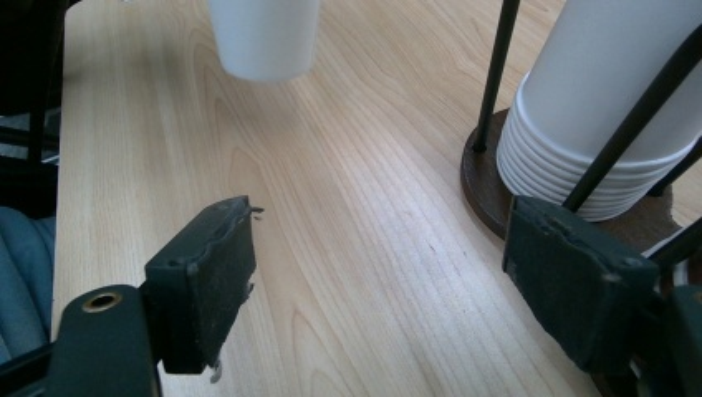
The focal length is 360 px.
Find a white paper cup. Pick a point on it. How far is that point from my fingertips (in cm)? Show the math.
Where the fingertips would meet: pixel (378, 219), depth ≈ 11.2 cm
White paper cup: pixel (264, 28), depth ≈ 18.3 cm
Ahead = object depth - fingertip depth = 18.3 - 11.2 = 7.1 cm
Right of the fingertips ≈ -5.3 cm
Down from the fingertips ≈ -9.3 cm
Total distance = √(ahead² + right² + down²) = √(7.1² + (-5.3)² + (-9.3)²) = 12.8 cm
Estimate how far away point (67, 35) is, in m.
0.370
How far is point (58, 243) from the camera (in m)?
0.227
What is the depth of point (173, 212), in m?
0.230
